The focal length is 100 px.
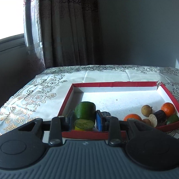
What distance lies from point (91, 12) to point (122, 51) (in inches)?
23.52

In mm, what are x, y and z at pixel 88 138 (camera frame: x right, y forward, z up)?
(-1, 182, -94)

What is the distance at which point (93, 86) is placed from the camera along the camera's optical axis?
13.09 inches

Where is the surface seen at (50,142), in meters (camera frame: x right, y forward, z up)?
(-0.027, 0.060, -0.036)

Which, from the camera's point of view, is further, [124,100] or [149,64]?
[149,64]

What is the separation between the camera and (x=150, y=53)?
961 millimetres

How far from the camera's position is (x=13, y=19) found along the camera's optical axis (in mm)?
482

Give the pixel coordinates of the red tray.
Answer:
(170,127)

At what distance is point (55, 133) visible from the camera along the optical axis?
0.234ft

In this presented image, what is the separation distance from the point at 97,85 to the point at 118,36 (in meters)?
1.003

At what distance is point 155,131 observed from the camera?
0.063 m

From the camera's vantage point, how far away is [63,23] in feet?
2.092

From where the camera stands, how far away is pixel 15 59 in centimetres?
58.3

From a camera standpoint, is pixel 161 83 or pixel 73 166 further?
pixel 161 83

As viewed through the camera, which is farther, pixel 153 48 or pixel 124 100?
pixel 153 48

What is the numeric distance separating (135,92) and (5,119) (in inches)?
16.87

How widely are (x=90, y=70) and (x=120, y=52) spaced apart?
2.587 ft

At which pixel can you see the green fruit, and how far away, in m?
(85, 115), 0.129 m

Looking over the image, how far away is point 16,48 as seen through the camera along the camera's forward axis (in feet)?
1.860
